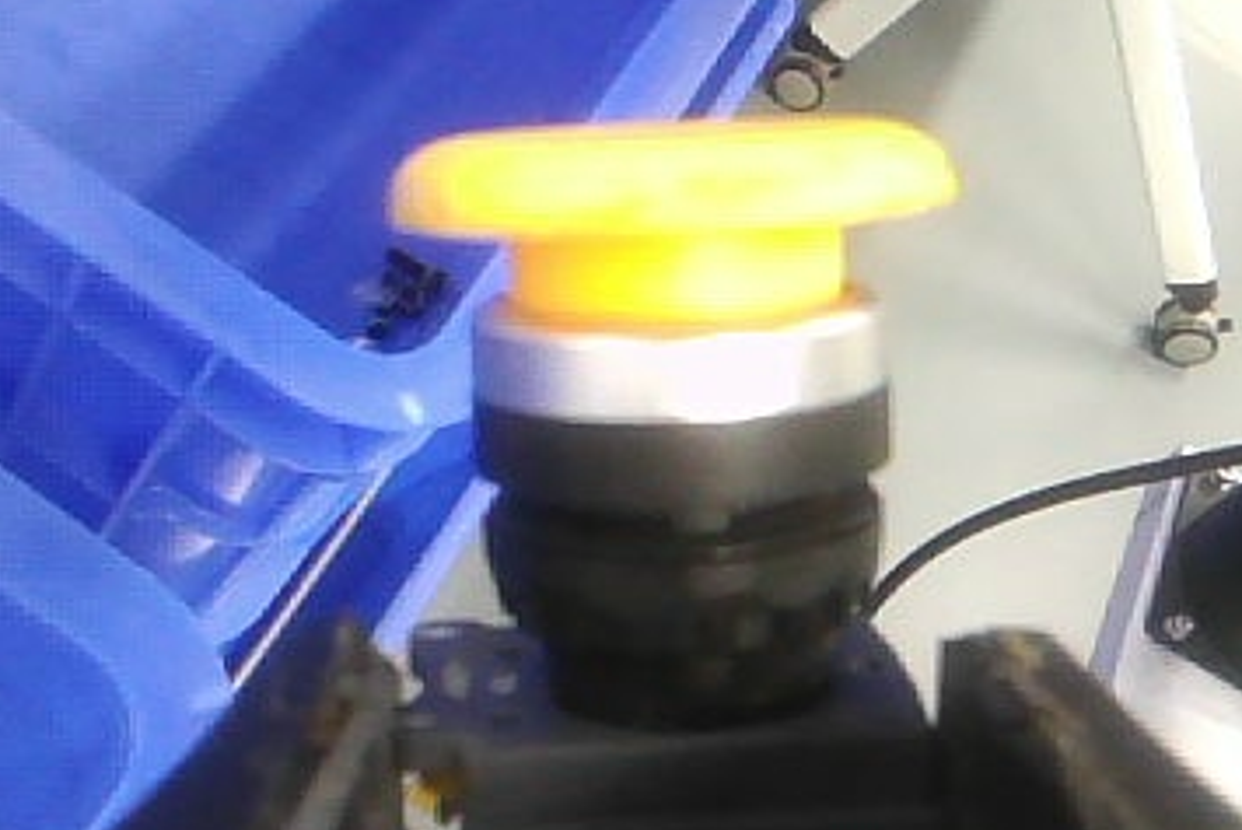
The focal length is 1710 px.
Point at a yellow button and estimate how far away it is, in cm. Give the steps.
Position in the image: (641, 222)
Edges: (671, 122), (676, 325)
Span in the image = √((676 - 671)² + (325 - 122)²) = 203 px
Real span ≈ 1.2 cm
Distance = focal length × real span / span in the image = 1710 × 1.2 / 203 = 10.1 cm
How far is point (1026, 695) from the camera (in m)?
0.103
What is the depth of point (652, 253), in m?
0.102
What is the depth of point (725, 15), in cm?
38.6
